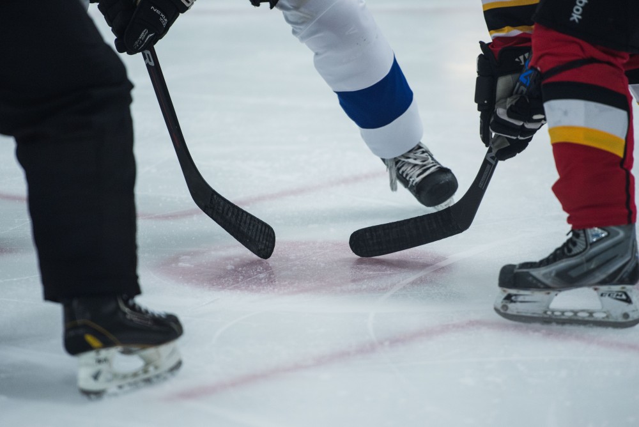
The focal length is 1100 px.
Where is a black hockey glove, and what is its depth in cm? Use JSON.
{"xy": [508, 101], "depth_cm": 264.5}
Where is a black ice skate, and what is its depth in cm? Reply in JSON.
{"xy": [116, 338], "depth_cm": 207.6}
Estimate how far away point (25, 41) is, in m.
2.047
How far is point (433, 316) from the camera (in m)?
2.369
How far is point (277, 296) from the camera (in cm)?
249.7
